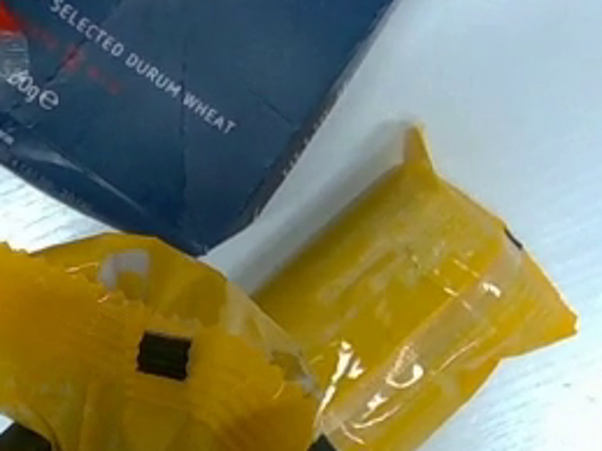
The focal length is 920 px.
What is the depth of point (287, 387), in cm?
11.2
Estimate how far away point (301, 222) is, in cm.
33.0
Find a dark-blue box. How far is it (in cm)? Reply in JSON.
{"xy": [191, 66], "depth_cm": 25.7}
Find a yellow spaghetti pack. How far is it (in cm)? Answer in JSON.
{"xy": [403, 305], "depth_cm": 30.6}
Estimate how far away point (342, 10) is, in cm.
25.8
